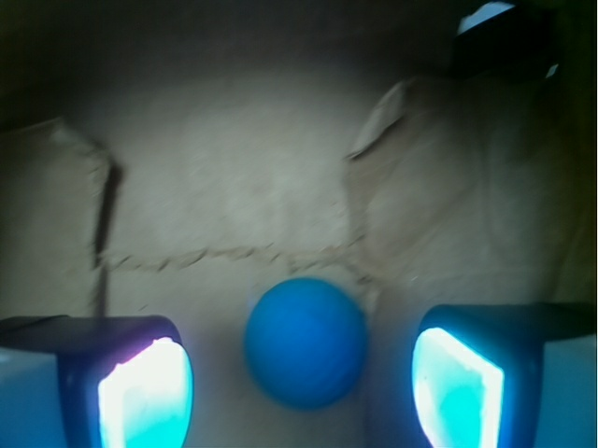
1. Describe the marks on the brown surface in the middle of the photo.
Creases and a ragged, torn-looking line
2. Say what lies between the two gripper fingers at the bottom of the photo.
A round blue ball lies between the two gripper fingers.
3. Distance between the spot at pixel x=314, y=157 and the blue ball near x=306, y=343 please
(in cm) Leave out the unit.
7.0
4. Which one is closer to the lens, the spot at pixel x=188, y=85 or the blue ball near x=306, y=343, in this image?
blue ball near x=306, y=343
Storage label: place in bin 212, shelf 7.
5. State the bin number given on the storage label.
The storage label gives bin 212.
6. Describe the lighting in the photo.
Dim, with bright cyan glare on the gripper fingers
